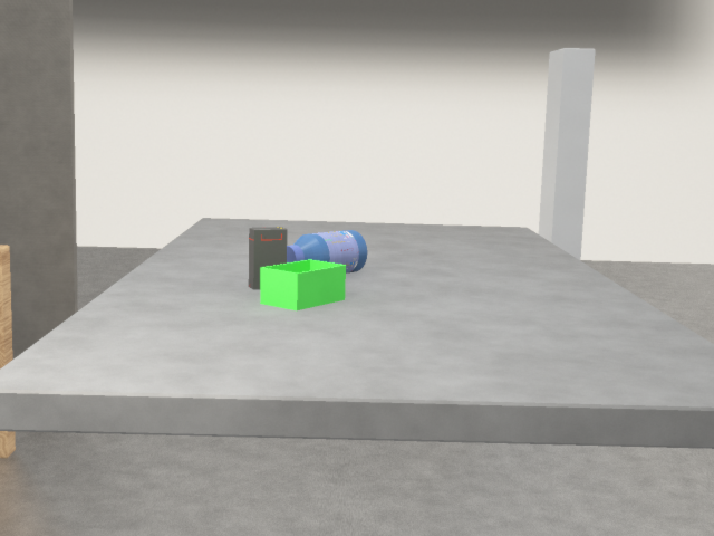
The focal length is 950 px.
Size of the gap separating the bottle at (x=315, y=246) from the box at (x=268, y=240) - 2.5 cm
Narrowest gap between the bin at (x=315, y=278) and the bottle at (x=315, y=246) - 6.5 cm
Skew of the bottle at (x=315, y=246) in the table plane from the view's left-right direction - 46°
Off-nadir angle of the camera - 81°
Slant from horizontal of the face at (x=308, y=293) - 90°
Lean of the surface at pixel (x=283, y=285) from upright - 0°
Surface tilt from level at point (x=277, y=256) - 90°
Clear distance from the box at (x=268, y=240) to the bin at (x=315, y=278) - 3.8 cm
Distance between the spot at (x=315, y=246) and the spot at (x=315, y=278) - 15.0 cm
